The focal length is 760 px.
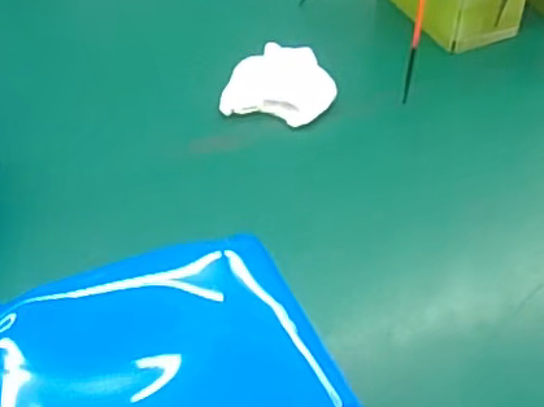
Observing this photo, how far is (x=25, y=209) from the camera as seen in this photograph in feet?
1.883

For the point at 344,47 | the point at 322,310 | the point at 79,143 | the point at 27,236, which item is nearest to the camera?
the point at 322,310

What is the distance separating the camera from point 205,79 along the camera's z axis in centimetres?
71.0

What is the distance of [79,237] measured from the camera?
0.572 m

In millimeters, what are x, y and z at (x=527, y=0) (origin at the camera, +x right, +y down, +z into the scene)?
(233, -185, 730)

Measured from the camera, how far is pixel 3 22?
87.6cm

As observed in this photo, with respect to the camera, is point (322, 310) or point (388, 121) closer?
point (322, 310)

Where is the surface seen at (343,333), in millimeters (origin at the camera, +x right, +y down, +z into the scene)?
(46, 84, 493)

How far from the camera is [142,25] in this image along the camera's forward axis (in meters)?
0.899

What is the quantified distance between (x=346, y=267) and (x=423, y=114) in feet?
0.580

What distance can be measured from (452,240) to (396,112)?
14.1 centimetres

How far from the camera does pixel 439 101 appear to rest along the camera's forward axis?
0.661 meters

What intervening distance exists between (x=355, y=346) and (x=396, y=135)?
0.217 metres

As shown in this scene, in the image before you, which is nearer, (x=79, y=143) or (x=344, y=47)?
(x=79, y=143)

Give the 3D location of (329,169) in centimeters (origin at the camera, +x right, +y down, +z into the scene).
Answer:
(4.5, -2.7, 62.3)

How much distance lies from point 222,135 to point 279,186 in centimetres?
7.1

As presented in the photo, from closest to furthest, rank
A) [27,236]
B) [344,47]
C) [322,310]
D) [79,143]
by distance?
[322,310]
[27,236]
[79,143]
[344,47]

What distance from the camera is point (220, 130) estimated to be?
0.650 m

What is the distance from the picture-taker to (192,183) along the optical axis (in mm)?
616

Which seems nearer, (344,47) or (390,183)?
(390,183)

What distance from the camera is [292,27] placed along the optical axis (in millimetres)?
758

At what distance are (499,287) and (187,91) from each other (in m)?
0.324

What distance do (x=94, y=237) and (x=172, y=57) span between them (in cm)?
26.1
